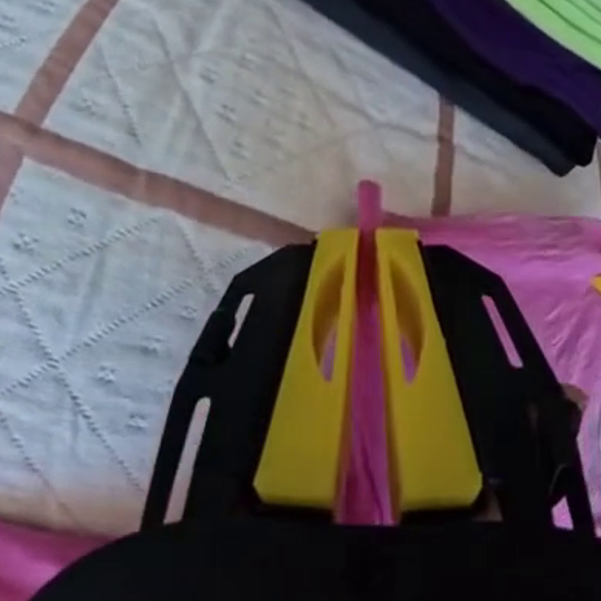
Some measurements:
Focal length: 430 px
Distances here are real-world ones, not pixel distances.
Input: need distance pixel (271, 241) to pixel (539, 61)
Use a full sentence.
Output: In the real scene, pixel (271, 241) and pixel (539, 61) are separated by 20.3 cm, point to point.
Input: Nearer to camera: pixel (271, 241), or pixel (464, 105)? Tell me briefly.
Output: Depth-wise, of pixel (271, 241) and pixel (464, 105), the nearer is pixel (271, 241).
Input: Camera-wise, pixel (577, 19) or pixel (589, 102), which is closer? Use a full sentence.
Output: Weighing pixel (577, 19) against pixel (589, 102) for camera distance, the nearer is pixel (577, 19).
